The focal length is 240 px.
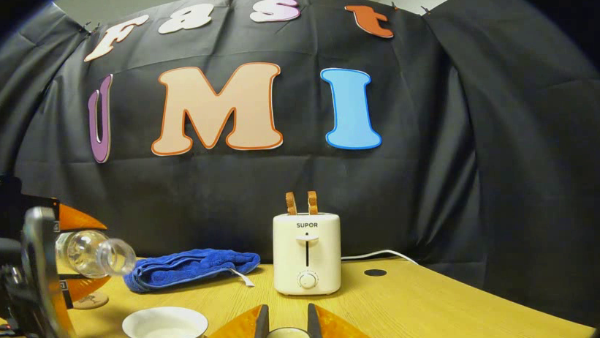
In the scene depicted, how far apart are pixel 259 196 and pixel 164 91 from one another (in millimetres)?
519

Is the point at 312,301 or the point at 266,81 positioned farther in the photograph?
the point at 266,81

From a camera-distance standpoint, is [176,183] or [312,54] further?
[312,54]

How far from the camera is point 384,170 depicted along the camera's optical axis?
682 millimetres

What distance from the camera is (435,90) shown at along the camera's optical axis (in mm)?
724

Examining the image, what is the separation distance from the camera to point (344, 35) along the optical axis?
0.810 m

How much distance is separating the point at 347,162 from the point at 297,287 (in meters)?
0.437

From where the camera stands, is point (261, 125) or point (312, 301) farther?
point (261, 125)

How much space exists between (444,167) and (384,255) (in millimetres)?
376

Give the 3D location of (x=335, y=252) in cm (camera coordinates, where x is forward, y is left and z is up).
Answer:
(40.7, -6.9, -17.5)

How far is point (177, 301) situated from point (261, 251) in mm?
352

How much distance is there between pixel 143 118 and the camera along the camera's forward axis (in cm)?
64.1

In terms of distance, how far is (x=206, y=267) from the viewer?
0.482m

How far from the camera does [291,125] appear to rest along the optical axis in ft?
2.311

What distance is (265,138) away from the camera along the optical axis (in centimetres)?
68.9

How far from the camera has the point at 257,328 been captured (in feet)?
0.295

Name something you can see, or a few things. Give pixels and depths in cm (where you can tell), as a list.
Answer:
- round coaster (90, 301)
- folded blue towel (191, 266)
- bottle (96, 253)
- wooden table (443, 317): 23.5 cm
- cream toaster (305, 252): 40.1 cm
- white teacup (164, 324): 16.3 cm

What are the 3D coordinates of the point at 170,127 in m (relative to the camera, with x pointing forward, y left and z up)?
(0.650, 0.399, 0.162)
